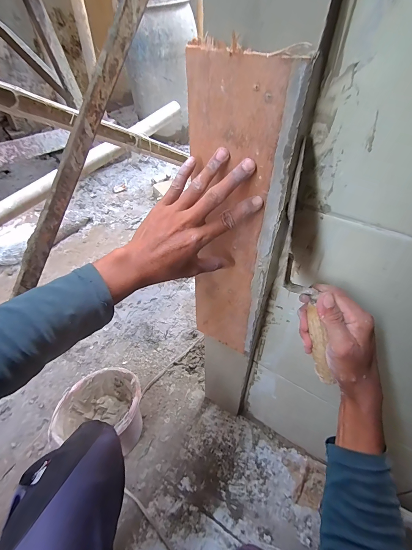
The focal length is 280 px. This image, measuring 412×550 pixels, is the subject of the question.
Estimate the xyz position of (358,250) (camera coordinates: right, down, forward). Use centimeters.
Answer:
(18.2, -2.9, 33.3)

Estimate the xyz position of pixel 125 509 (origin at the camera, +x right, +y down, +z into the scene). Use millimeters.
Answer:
(-198, 572, 681)

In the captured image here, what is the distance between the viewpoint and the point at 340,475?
1.076ft

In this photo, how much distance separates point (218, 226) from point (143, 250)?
0.094 meters

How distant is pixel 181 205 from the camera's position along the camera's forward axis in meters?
0.329

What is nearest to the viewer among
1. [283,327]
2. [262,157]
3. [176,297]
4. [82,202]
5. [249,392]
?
[262,157]

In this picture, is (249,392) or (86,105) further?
(249,392)

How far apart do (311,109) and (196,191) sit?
14.0 cm

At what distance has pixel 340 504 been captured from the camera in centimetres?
31.7

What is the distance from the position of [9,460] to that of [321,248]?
1.018m

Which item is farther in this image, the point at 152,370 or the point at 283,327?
the point at 152,370

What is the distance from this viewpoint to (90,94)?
38.7cm

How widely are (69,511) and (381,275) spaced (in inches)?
21.19

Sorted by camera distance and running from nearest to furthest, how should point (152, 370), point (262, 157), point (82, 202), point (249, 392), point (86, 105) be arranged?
point (262, 157), point (86, 105), point (249, 392), point (152, 370), point (82, 202)

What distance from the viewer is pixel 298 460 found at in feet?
2.393

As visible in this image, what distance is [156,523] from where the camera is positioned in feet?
2.145

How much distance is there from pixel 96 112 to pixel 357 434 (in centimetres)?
54.0

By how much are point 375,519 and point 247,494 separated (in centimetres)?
48.6

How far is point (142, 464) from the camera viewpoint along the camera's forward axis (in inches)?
29.78

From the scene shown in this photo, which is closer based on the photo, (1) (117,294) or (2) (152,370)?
(1) (117,294)

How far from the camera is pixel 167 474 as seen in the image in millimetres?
724

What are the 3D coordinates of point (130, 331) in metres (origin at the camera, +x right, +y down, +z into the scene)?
(-0.303, 0.225, 1.115)

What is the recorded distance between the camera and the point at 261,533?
2.079 ft
